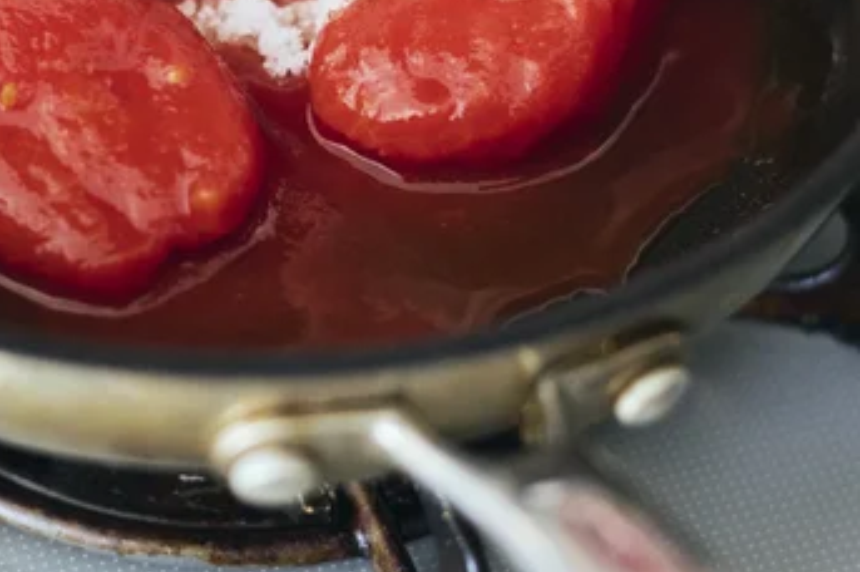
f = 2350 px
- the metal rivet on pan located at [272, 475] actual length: 1.1 cm
